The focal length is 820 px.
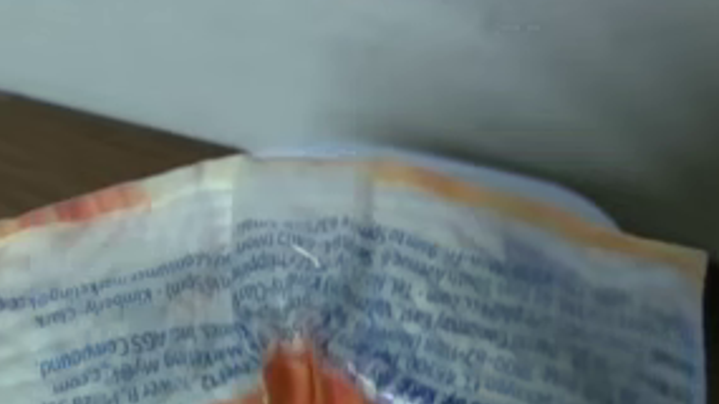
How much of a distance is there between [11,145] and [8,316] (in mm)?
233

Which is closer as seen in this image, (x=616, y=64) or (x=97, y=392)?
(x=97, y=392)

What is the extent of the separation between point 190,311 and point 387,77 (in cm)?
15.6

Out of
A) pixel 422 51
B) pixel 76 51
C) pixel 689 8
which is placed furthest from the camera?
pixel 76 51

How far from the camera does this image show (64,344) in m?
0.067

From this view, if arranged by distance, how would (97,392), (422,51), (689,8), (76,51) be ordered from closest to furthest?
(97,392)
(689,8)
(422,51)
(76,51)

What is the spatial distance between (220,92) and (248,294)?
18.5 centimetres

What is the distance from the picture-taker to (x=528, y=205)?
0.076 meters

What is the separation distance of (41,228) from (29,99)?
0.237m

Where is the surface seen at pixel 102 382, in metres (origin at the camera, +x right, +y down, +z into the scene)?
(-0.020, 0.014, 0.064)

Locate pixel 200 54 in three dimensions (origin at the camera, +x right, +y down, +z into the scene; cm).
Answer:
(-4.6, -4.3, 23.2)

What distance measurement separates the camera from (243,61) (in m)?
0.228

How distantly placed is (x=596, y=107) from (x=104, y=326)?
0.160m

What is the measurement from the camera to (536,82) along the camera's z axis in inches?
7.92

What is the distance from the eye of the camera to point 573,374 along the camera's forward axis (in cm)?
6.6

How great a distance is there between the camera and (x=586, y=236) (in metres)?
0.075

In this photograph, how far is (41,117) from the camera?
0.286 metres

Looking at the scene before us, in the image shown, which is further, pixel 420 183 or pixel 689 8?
pixel 689 8

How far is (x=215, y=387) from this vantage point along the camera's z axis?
0.208ft

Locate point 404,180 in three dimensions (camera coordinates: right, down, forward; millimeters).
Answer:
(4, -2, 76)

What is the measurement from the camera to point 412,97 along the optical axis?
0.719ft

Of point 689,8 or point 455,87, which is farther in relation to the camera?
point 455,87

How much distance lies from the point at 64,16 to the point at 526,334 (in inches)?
8.22
